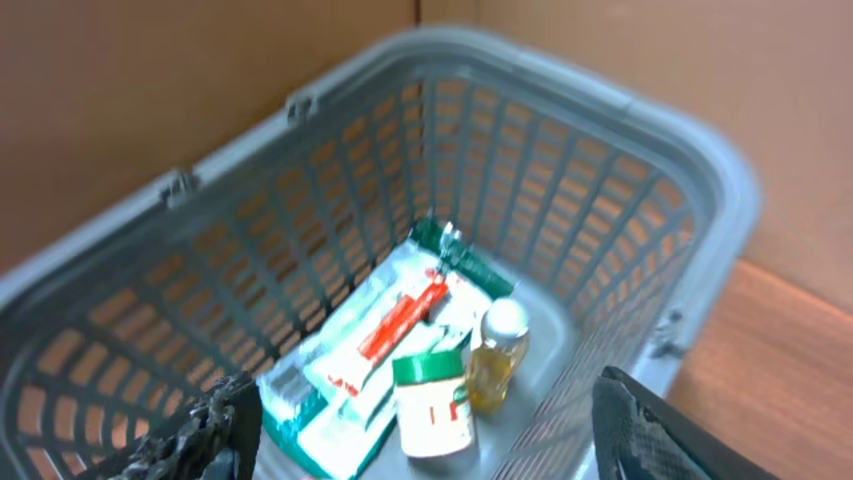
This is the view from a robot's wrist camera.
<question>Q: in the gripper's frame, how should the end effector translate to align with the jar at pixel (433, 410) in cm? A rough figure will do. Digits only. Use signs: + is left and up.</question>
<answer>[+0, -20]</answer>
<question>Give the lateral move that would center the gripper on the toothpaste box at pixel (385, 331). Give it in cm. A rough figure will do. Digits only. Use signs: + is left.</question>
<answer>+4</answer>
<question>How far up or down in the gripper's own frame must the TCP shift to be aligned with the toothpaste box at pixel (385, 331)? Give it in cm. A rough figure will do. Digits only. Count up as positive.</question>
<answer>-20</answer>
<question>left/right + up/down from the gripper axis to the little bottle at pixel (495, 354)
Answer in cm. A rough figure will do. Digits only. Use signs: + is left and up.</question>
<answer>[-5, -16]</answer>
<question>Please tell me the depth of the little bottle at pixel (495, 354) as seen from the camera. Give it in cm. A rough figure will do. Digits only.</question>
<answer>35</answer>
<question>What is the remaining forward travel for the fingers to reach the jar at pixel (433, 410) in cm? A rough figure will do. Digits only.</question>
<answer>18</answer>
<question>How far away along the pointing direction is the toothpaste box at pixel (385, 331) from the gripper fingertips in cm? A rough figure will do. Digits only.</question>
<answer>27</answer>
